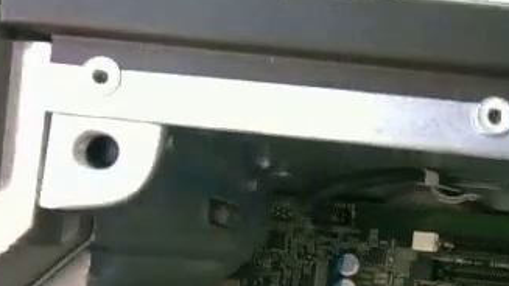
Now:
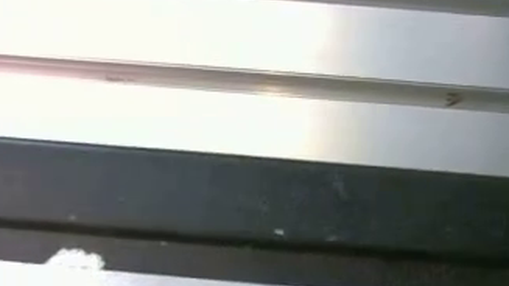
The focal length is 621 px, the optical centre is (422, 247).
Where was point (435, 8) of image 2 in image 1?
out of view
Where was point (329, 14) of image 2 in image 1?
out of view
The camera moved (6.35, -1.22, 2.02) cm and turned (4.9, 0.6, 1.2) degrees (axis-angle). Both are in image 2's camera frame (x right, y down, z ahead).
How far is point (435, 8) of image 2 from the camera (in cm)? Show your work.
Match in image 1: out of view, so can't triangulate
Depth by eye ≈ 24.5 cm
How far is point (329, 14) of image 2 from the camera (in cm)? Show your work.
Match in image 1: out of view, so can't triangulate
Depth by eye ≈ 24.3 cm
